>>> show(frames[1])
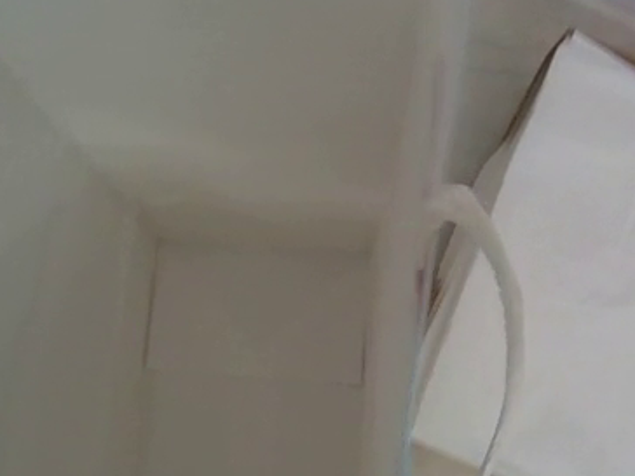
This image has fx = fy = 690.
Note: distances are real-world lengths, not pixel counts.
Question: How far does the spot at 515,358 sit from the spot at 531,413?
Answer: I'd say 25 mm.

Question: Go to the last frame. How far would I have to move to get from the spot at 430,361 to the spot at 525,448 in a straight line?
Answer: Roughly 55 mm.

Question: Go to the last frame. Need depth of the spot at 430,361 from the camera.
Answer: Depth: 288 mm.

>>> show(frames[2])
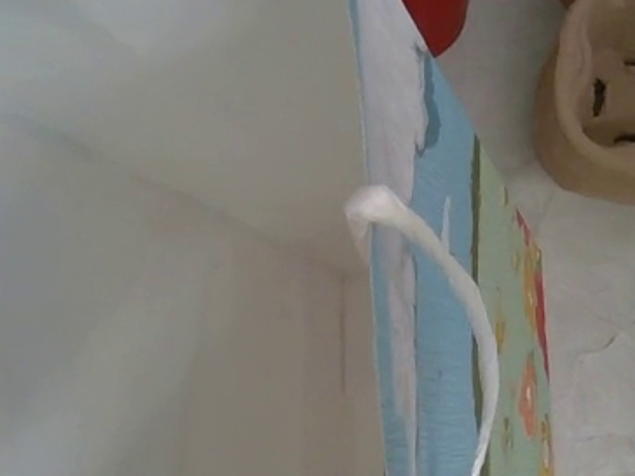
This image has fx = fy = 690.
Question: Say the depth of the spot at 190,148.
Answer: Close to 286 mm.

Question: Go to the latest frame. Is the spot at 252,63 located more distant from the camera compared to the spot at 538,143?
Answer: No.

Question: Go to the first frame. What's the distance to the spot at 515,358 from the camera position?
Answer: 287 mm.

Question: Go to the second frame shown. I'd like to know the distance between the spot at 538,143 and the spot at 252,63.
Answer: Somewhere around 213 mm.

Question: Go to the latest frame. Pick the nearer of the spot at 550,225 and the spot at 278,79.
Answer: The spot at 278,79 is closer to the camera.

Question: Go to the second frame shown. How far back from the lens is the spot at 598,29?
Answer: It's about 363 mm away.

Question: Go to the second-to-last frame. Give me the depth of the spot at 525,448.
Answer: Close to 277 mm.

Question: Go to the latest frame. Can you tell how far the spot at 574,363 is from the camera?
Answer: It's about 398 mm away.

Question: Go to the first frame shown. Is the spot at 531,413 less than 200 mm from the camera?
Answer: No.

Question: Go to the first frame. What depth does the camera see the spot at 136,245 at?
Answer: 318 mm, roughly.

